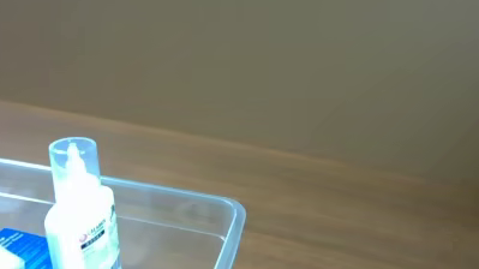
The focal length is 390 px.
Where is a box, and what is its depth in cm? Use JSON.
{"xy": [179, 225], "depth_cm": 31.8}
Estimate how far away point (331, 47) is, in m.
0.54
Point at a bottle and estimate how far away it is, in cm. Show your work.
Pixel: (81, 220)
Opposite edges: (46, 227), (115, 219)
Size in pixels = √((115 − 46)² + (227 − 219)²) = 69 px
Physical size ≈ 4.7 cm
Depth = focal length × physical size / size in pixels = 390 × 4.7 / 69 = 26.6 cm
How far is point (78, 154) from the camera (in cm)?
25.7
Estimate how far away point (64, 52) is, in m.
0.64
